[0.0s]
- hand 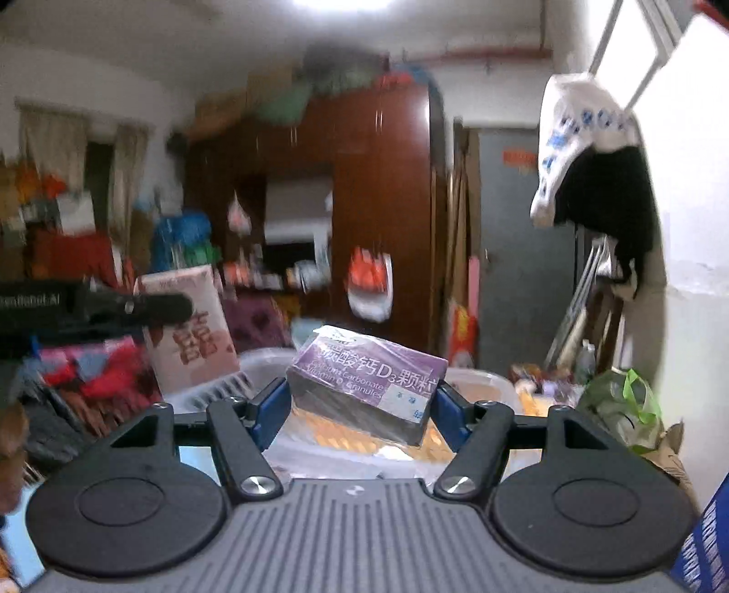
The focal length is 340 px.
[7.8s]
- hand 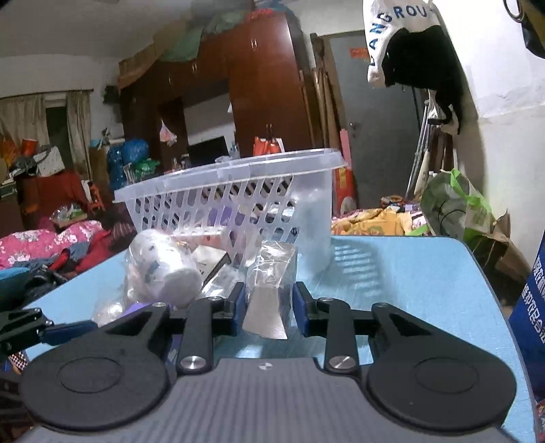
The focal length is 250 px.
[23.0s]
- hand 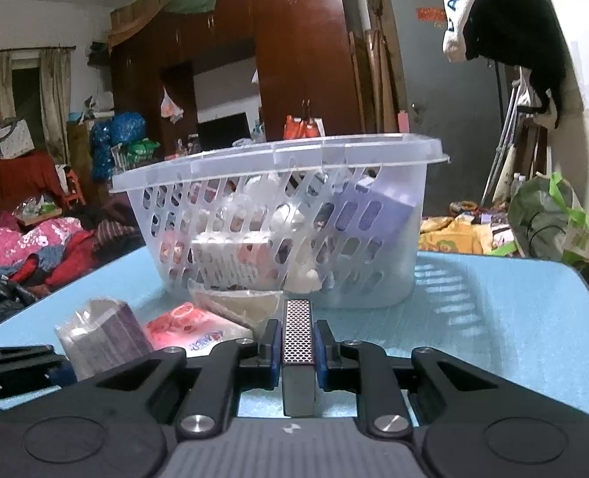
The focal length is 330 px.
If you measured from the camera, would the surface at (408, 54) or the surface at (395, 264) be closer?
the surface at (395, 264)

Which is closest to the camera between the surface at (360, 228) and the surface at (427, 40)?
the surface at (360, 228)

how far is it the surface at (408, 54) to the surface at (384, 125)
0.63 metres

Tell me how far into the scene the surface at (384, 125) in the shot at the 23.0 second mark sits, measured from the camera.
2.45 metres

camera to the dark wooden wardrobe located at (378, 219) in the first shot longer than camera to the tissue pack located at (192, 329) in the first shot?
yep

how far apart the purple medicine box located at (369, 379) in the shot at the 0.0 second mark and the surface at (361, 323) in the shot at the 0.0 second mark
2.43 metres

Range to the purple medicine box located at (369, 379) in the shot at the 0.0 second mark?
0.13 metres

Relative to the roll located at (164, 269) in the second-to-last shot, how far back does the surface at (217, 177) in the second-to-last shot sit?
0.07 metres

